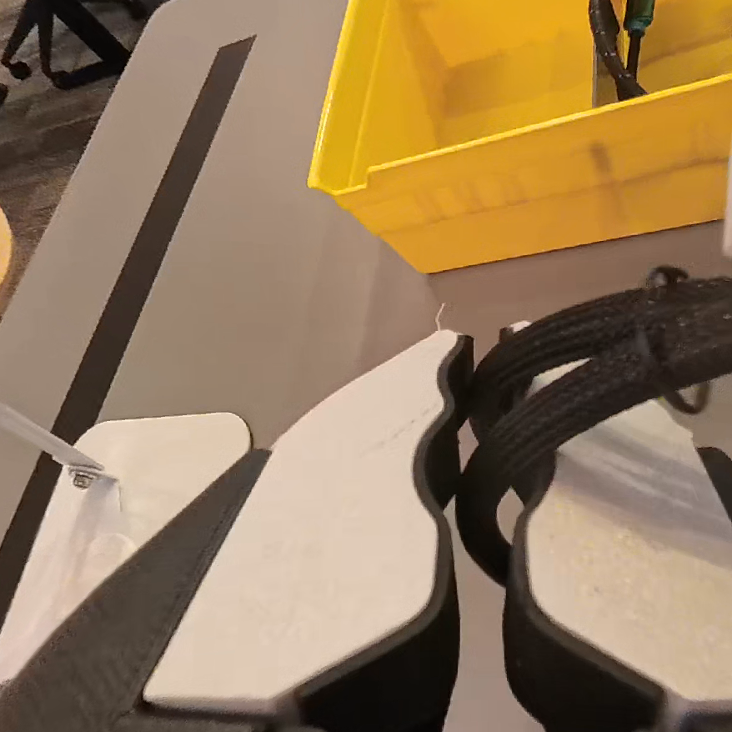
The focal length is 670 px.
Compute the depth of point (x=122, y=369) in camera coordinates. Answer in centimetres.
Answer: About 55.3 centimetres.
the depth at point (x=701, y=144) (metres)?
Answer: About 0.279 metres.
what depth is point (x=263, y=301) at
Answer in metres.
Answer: About 0.504 metres.
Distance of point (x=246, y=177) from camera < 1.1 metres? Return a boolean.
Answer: True
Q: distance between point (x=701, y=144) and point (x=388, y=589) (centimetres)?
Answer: About 28.1 centimetres.
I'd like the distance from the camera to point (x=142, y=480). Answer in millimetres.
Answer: About 477 millimetres.
